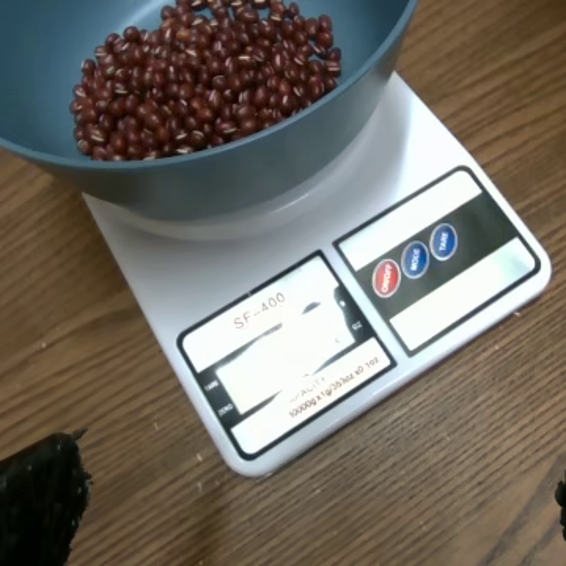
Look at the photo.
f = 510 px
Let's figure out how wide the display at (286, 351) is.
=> I'd say 6.8 centimetres.
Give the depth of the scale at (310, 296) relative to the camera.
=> I'd say 20.5 centimetres.
